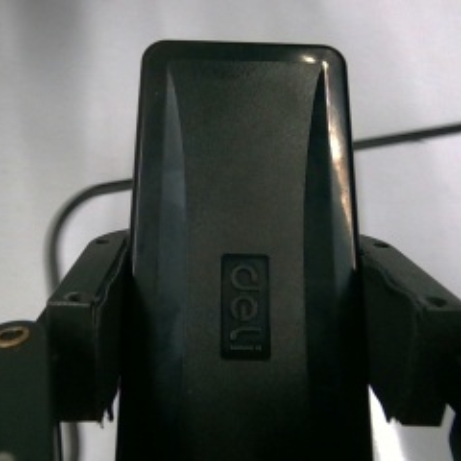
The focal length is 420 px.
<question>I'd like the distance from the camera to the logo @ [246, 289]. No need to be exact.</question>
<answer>The depth is 8cm.</answer>
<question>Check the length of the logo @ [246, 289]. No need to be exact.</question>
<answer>2cm.</answer>
